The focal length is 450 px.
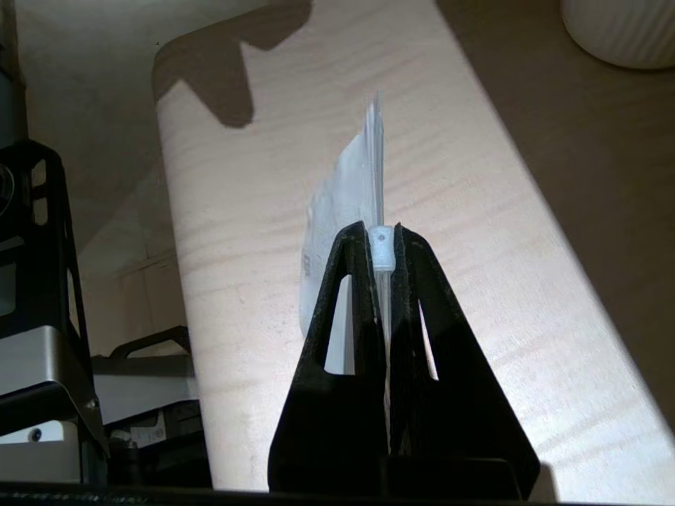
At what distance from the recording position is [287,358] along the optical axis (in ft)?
0.744

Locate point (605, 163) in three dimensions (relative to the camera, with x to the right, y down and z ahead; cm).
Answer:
(14.3, -4.8, 24.1)

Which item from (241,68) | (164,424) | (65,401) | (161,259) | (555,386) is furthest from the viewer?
(161,259)

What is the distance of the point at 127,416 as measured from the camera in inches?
29.34

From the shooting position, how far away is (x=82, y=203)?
1277 mm

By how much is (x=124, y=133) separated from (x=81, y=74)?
334mm

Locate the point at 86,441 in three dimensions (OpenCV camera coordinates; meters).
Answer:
(-0.221, 0.165, 0.396)

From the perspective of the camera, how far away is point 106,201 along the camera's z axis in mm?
1264

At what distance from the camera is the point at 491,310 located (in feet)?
0.724

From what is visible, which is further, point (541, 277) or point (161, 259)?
point (161, 259)

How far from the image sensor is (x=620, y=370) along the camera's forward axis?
0.202m

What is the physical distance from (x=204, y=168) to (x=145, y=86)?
1320mm

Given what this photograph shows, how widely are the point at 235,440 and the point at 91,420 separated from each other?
27.6 cm

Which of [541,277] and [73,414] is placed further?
[73,414]

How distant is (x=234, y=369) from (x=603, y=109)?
0.247m

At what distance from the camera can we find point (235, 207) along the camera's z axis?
10.47 inches

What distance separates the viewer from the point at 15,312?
424 millimetres

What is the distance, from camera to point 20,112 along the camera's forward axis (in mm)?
1413

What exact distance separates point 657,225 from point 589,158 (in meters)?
0.048

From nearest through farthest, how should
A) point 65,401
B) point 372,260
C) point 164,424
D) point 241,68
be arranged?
point 372,260 → point 241,68 → point 65,401 → point 164,424

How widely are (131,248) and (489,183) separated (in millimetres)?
1124

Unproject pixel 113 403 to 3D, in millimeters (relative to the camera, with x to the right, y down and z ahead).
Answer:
(-373, 249, 754)

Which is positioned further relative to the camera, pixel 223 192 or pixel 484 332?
pixel 223 192
